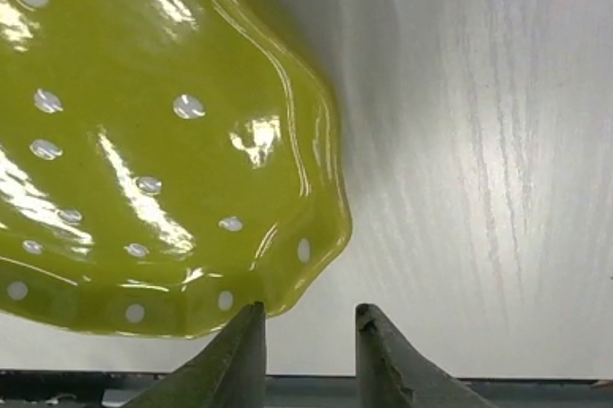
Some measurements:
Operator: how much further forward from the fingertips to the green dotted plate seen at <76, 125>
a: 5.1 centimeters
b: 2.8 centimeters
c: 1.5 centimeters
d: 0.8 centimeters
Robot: a
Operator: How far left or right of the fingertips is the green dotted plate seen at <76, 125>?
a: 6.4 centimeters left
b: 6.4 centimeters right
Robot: a
